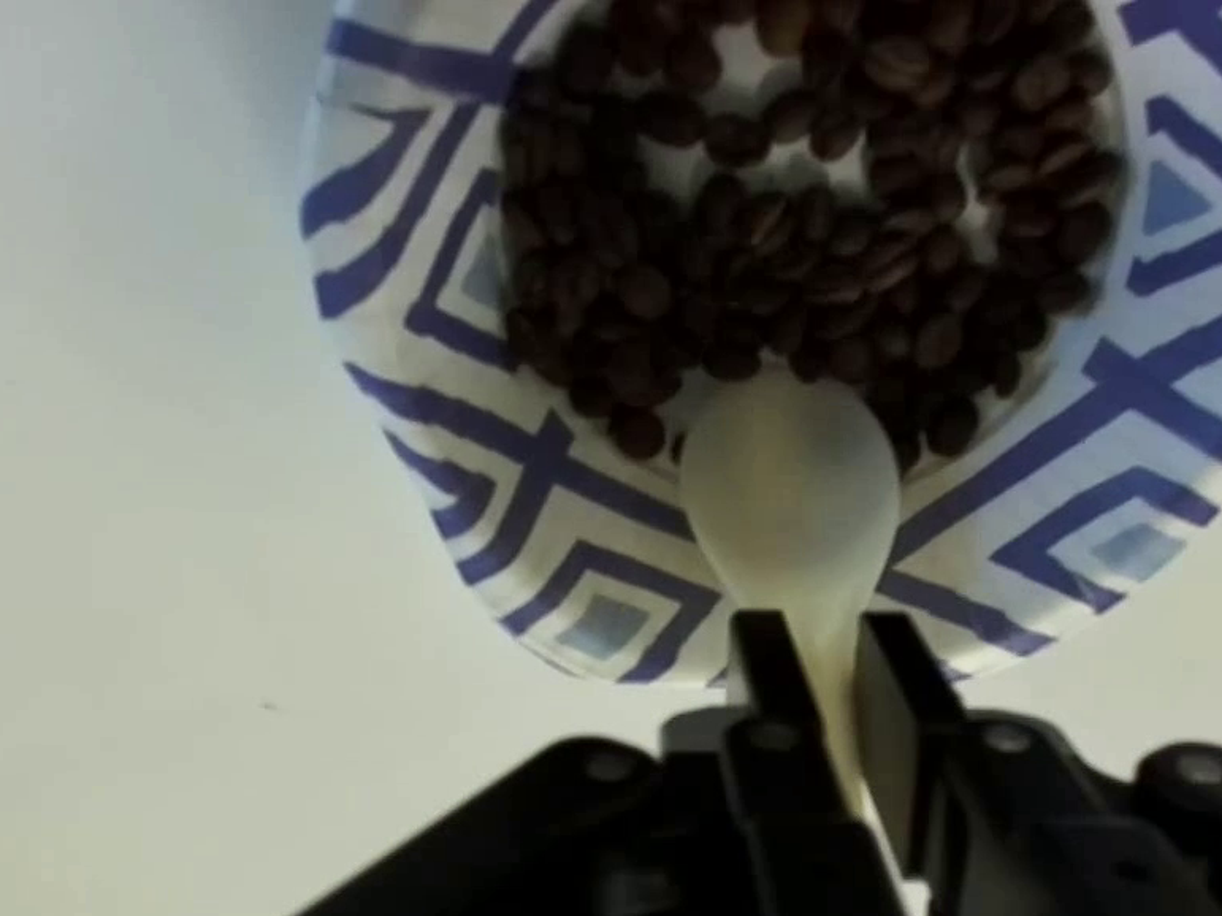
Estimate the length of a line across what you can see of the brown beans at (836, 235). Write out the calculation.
Real size ≈ 9.4 cm
Edge pixels: (501, 235), (1111, 235)
Apparent size = 1111 - 501 = 610 px
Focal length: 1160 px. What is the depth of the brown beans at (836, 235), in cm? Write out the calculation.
Distance = focal length × real size / apparent size = 1160 × 9.4 / 610 = 17.9 cm
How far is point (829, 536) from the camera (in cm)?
17.5
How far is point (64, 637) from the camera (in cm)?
21.8
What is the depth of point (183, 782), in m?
0.237
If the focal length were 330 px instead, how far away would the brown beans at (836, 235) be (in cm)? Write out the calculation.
Distance = focal length × real size / apparent size = 330 × 9.4 / 610 = 5.1 cm
